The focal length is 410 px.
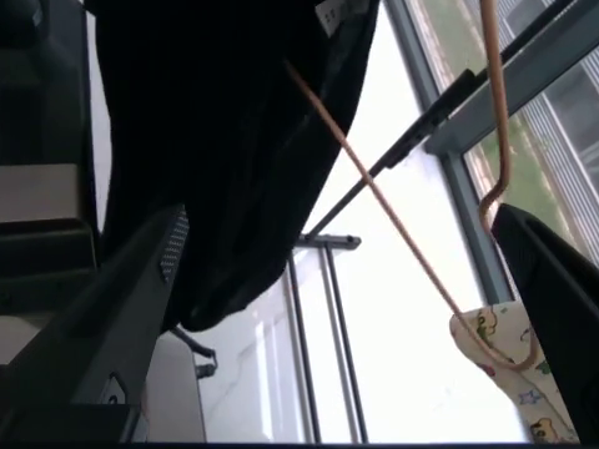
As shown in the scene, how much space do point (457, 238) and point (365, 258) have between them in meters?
0.535

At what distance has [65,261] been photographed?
0.336 meters

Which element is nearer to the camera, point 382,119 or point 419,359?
point 419,359

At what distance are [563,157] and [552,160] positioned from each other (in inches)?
1.70

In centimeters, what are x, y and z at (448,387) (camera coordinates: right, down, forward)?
(53.5, 58.1, 142.7)

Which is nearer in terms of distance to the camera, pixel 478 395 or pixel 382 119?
pixel 478 395

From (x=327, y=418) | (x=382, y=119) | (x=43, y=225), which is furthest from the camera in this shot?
(x=382, y=119)

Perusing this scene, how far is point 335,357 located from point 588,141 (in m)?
1.175

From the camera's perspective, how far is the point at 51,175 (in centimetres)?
34.0

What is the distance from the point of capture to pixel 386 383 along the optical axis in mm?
1328

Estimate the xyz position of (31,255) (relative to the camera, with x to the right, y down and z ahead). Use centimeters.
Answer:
(-21.3, 2.4, 32.4)

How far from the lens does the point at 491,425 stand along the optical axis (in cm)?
141.9

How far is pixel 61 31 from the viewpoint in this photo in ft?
1.327

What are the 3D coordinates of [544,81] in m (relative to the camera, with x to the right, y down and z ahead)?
(0.949, -0.553, 1.526)

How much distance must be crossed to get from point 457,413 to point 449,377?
12.1 cm

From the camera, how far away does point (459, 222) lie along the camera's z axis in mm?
1840

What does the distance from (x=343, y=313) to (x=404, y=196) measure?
680 mm

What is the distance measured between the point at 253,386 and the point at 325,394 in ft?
0.736

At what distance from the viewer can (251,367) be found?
1148 mm

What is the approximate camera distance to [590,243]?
4.479 feet

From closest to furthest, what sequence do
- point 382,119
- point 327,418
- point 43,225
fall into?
point 43,225 < point 327,418 < point 382,119

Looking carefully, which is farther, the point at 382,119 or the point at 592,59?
the point at 382,119

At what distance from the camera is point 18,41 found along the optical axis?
0.377 m
